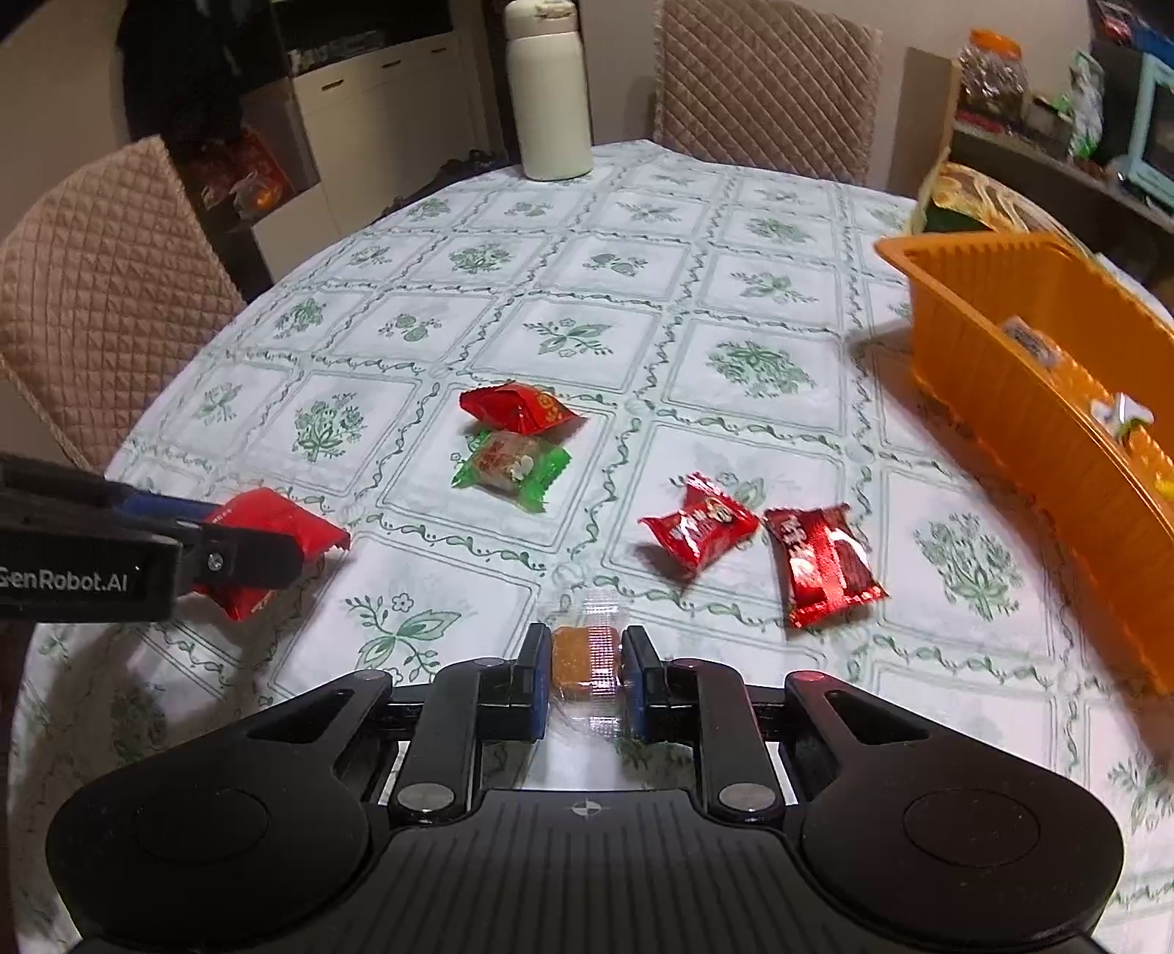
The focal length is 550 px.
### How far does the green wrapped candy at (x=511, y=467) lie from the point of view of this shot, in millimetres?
Around 207 mm

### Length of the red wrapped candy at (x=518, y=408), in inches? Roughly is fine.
Around 2 in

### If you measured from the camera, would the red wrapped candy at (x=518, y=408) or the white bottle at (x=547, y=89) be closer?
The red wrapped candy

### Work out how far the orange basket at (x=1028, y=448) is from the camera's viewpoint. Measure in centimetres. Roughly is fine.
Around 18 cm

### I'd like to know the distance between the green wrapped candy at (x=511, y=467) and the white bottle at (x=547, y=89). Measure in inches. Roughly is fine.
Around 15 in

